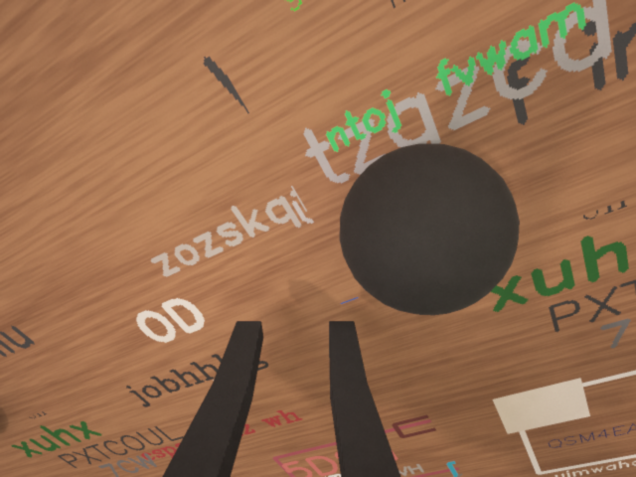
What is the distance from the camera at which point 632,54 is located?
11.3 cm

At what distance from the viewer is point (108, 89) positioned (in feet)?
0.422

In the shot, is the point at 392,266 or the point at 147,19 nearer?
the point at 392,266

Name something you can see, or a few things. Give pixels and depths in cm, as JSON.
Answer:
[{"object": "ball", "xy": [429, 229], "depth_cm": 9.0}]

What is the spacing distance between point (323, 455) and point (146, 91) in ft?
0.799

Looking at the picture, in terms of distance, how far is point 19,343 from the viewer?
0.202 meters

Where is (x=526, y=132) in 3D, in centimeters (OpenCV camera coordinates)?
(7.6, -3.9, 12.8)

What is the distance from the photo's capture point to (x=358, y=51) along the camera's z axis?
11.8 cm

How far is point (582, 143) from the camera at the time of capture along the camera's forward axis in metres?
0.128

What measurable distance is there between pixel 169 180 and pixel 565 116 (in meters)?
0.153

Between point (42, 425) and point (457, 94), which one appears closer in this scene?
point (457, 94)

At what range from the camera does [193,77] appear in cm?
12.5

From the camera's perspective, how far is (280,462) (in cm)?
24.9

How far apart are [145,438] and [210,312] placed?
5.37 inches

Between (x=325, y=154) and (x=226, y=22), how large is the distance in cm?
5.5

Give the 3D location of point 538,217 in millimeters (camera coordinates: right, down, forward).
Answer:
(91, -9, 144)

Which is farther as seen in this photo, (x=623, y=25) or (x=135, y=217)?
(x=135, y=217)

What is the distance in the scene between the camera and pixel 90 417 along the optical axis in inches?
9.26
